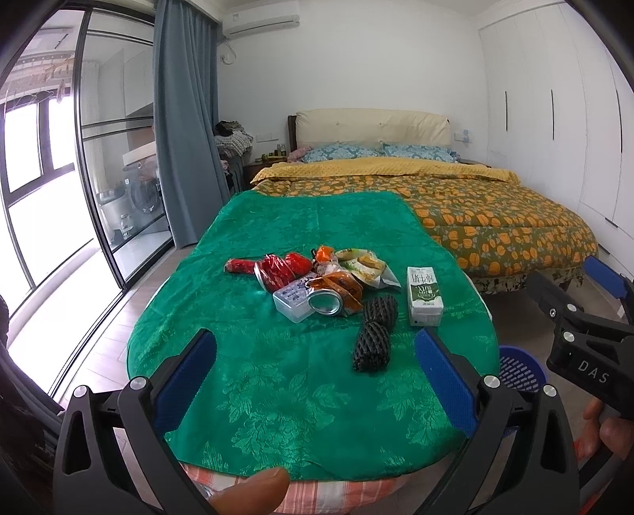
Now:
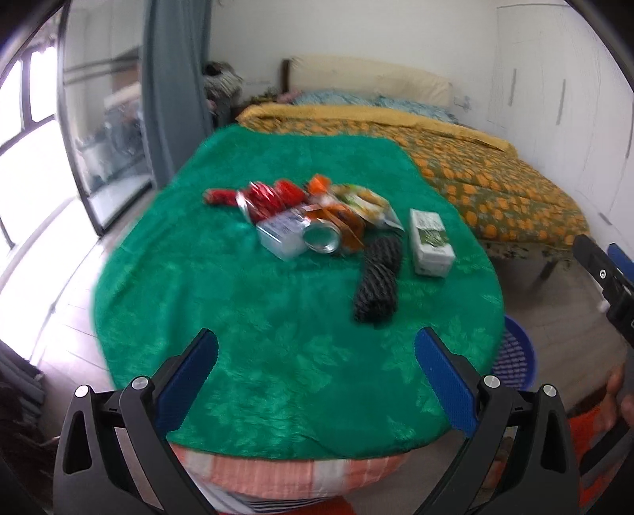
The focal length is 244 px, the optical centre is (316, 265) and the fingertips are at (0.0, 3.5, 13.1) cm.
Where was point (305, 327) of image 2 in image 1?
[313, 378]
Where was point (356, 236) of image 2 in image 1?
[355, 299]
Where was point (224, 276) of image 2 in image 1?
[246, 337]
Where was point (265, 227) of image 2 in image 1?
[278, 295]
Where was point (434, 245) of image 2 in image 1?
[424, 300]
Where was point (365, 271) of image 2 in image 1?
[362, 329]
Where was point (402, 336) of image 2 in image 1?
[396, 381]
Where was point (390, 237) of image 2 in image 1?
[385, 296]
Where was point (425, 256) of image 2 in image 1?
[416, 310]
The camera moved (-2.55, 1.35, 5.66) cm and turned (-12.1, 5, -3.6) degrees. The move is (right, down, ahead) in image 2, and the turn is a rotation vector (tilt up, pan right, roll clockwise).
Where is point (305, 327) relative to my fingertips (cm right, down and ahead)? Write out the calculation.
Same point in image 1: (313, 378)
Lens distortion: small
Without the rotation = (313, 378) rotated by (12.1, -5, 3.6) degrees = (287, 320)
Disparity in x = 287 − 305 = -18 px
Pixels from centre = 287 − 316 = -29 px
Depth = (focal length × move right − pixels from centre × move ahead) / disparity = (244 × (-2.55) − (-29) × 5.66) / (-18) = (-622.2 − (-164.14)) / (-18) = -458.06 / (-18) = 25.4 cm
Right of the camera ≈ -1.2 cm
Down from the camera ≈ 6.6 cm
From the fingertips = (right, down, depth) − fingertips = (-1.2, 6.6, 25.4) − (0.0, 3.5, 13.1) = (-1.2, 3.1, 12.3) cm
If I closed now, would that point be between the fingertips? no
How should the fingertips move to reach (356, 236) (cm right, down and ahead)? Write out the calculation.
Same point in image 1: (355, 299)
Lens distortion: small
Without the rotation = (355, 299) rotated by (12.1, -5, 3.6) degrees = (333, 249)
Disparity in x = 333 − 356 = -23 px
Pixels from centre = 333 − 316 = 17 px
Depth = (focal length × move right − pixels from centre × move ahead) / disparity = (244 × (-2.55) − 17 × 5.66) / (-23) = (-622.2 − 96.22) / (-23) = -718.42 / (-23) = 31.2 cm
Right of the camera = (x − centre x) × depth / focal length = (356 − 316) × 31.2 / 244 = 5.1 cm
Down from the camera = (y − centre y) × depth / focal length = (236 − 265) × 31.2 / 244 = -3.7 cm
From the fingertips = (right, down, depth) − fingertips = (5.1, -3.7, 31.2) − (0.0, 3.5, 13.1) = (5.1, -7.2, 18.1) cm
If I closed now, would that point be between the fingertips? no
